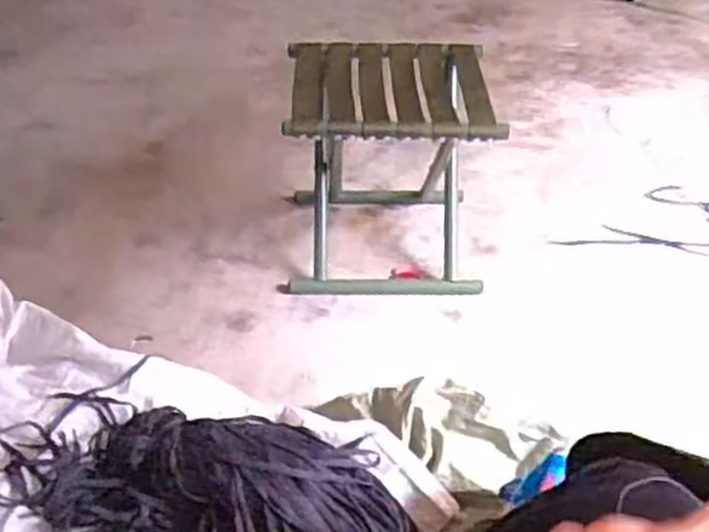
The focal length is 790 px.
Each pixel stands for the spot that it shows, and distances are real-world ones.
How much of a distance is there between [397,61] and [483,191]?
1.308ft

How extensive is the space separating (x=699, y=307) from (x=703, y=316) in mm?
32

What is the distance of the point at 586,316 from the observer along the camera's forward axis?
1.209 m

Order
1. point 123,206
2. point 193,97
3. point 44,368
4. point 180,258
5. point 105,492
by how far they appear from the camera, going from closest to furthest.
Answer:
point 105,492 < point 44,368 < point 180,258 < point 123,206 < point 193,97

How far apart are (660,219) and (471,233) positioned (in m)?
0.345

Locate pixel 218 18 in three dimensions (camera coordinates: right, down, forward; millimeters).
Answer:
(-403, -729, 2334)

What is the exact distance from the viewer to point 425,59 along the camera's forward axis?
122.4cm

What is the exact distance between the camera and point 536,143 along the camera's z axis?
1.645 m

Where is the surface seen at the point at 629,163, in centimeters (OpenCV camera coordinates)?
(54.4, -20.2, 157.7)

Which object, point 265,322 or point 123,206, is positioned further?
point 123,206

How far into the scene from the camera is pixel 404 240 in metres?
1.392

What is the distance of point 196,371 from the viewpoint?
108.8 centimetres

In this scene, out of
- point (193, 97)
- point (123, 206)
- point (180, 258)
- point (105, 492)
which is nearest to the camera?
point (105, 492)

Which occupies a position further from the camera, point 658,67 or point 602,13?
point 602,13

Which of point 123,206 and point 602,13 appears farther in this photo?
point 602,13

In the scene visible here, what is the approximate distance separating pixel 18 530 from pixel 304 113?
0.634 metres

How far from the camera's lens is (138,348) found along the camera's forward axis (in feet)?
3.754

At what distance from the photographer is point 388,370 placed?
113.8 cm

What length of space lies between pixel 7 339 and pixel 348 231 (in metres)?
0.594

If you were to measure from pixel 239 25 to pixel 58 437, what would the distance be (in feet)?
5.062

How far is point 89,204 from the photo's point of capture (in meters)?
1.496

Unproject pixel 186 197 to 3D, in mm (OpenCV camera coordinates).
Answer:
(-335, -136, 1577)

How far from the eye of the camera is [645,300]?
4.115ft
